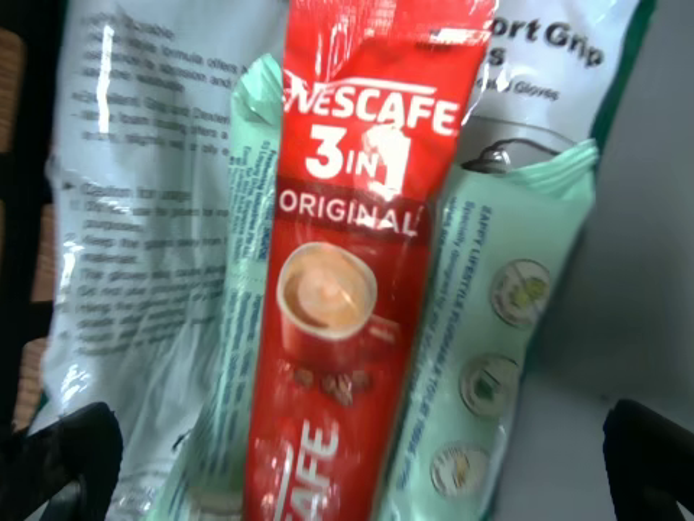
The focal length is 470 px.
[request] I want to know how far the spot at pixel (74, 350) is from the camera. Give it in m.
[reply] About 0.101 m
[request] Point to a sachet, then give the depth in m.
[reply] (350, 275), 0.079 m
